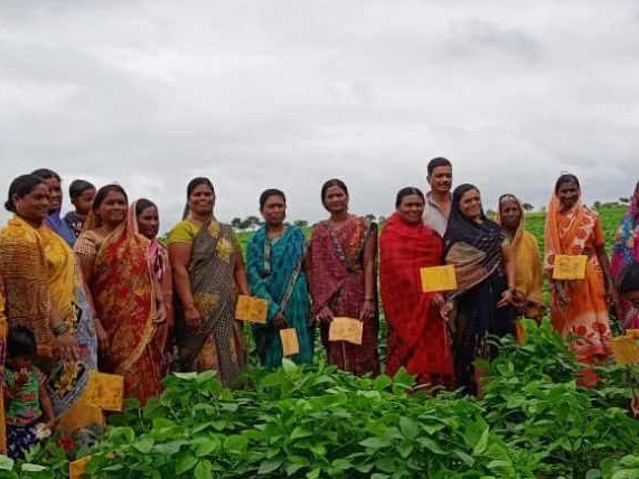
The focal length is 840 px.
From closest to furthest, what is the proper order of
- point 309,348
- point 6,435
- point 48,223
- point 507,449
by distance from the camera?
point 507,449, point 6,435, point 48,223, point 309,348

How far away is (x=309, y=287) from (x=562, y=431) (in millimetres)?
2667

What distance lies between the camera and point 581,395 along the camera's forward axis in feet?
13.1

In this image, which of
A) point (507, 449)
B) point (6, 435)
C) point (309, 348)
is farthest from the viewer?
point (309, 348)

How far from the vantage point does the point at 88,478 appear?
3405mm

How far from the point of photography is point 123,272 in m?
5.01

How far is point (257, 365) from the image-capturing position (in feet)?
17.6

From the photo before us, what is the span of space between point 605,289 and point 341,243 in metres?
2.05

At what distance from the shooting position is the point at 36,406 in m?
4.35

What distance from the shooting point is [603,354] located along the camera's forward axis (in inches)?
238

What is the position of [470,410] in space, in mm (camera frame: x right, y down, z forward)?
(630, 711, 3481)

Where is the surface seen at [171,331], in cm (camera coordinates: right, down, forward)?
(-99, 62, 574)

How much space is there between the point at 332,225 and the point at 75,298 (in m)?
2.09

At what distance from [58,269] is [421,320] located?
2607 millimetres

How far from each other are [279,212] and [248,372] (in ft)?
4.94

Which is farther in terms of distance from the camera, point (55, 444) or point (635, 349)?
point (635, 349)

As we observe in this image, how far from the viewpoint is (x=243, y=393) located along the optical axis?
432cm

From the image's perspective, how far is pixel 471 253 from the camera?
5.88m

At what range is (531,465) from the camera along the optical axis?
322cm

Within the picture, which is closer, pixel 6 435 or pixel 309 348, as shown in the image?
pixel 6 435

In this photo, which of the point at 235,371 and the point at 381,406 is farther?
the point at 235,371

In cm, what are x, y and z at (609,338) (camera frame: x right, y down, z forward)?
(213, 73, 610)

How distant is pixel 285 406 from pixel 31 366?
153cm
